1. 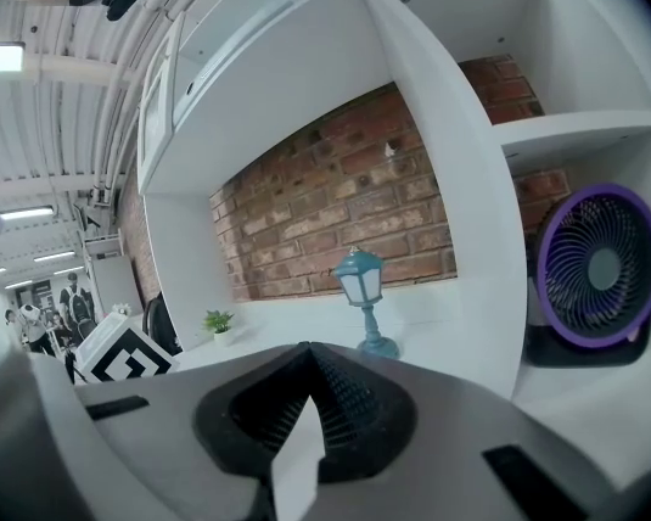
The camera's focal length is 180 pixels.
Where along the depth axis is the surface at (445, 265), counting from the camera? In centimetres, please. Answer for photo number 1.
Looking through the camera, the surface at (445, 265) is about 40.5 cm away.
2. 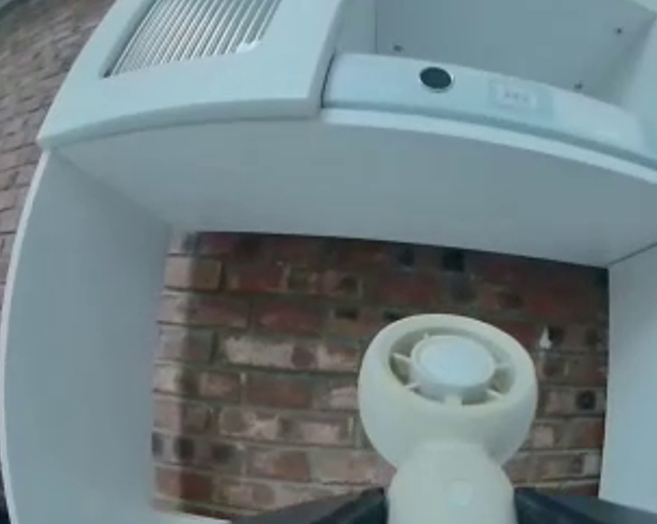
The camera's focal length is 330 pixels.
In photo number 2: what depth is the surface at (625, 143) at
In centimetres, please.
From the lens, the surface at (625, 143) is about 21.1 cm away.
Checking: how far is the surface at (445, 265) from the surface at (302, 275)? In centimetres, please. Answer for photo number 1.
Measured in 3D, the distance from the surface at (445, 265) to the surface at (302, 275) is 40.7 cm.
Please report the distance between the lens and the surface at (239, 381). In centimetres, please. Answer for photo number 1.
The image puts the surface at (239, 381) at a depth of 6.1 cm.
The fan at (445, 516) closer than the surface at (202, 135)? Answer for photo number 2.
Yes
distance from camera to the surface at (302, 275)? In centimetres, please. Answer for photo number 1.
Along the camera's viewing axis, the surface at (302, 275) is 58.6 cm out.
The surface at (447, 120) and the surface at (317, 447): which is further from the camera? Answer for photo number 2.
Out of the surface at (447, 120) and the surface at (317, 447), the one further from the camera is the surface at (317, 447).
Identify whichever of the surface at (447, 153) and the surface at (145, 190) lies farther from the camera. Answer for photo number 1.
Checking the surface at (447, 153) against the surface at (145, 190), the farther from the camera turns out to be the surface at (145, 190).
